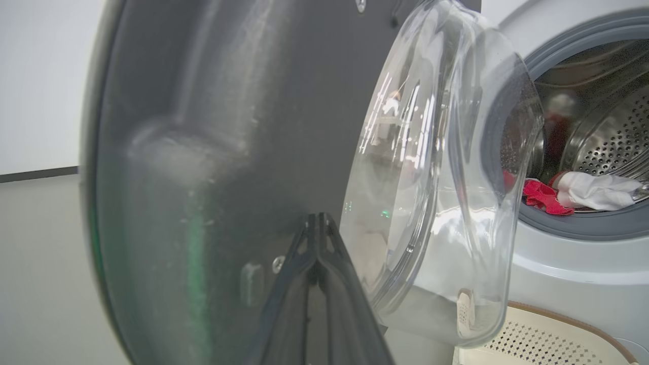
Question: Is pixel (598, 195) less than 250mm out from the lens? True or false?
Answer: false

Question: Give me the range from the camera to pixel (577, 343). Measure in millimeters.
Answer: 414mm

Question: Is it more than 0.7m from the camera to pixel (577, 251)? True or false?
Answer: false

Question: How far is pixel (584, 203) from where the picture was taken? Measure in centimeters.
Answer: 41.2cm

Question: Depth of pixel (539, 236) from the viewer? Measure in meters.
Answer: 0.415m

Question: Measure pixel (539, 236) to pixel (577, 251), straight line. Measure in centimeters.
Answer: 5.8cm

